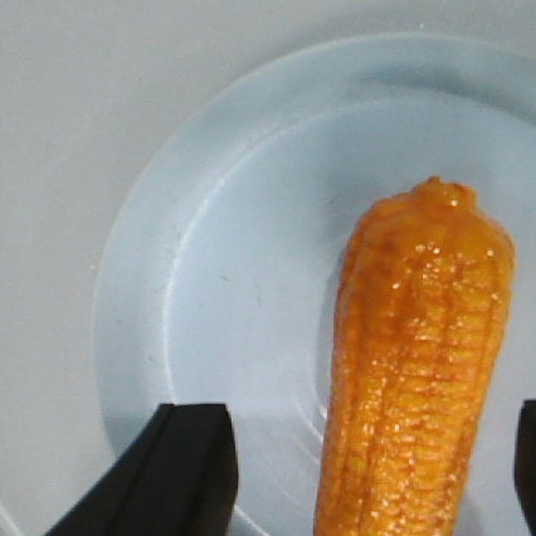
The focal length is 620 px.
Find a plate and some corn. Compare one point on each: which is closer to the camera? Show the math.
Plate: at (234, 224), depth ≈ 19.1 cm
Corn: at (428, 264), depth ≈ 13.8 cm
Depths: 13.8 < 19.1
Answer: corn
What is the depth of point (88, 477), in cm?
21.9
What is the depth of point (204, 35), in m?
0.18
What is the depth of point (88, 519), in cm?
8.0
